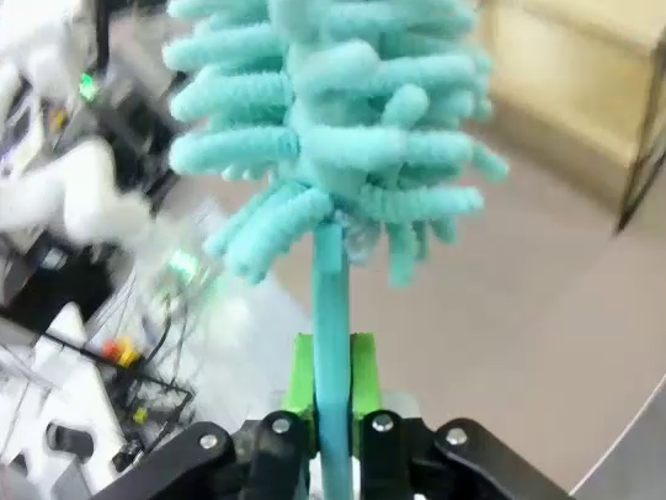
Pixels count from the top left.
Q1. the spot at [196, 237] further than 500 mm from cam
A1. yes

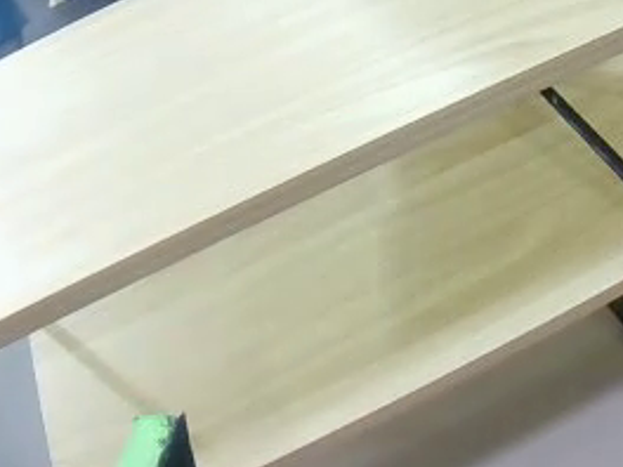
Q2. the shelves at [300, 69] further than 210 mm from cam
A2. yes

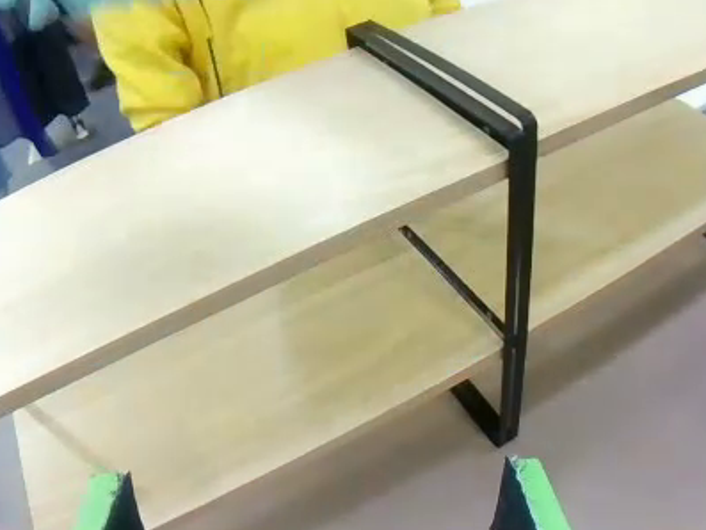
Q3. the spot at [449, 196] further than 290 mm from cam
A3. yes

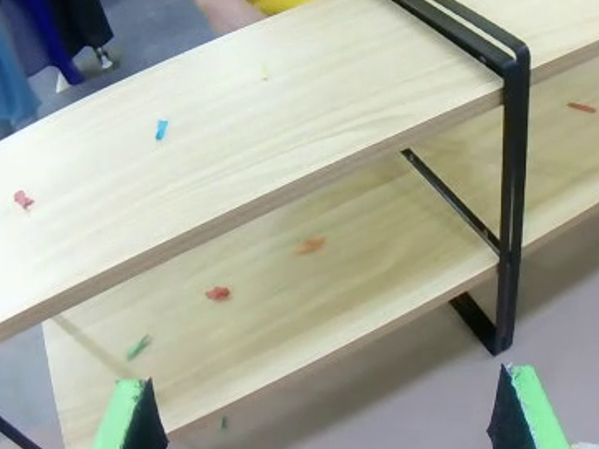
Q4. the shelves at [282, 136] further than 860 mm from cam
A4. no

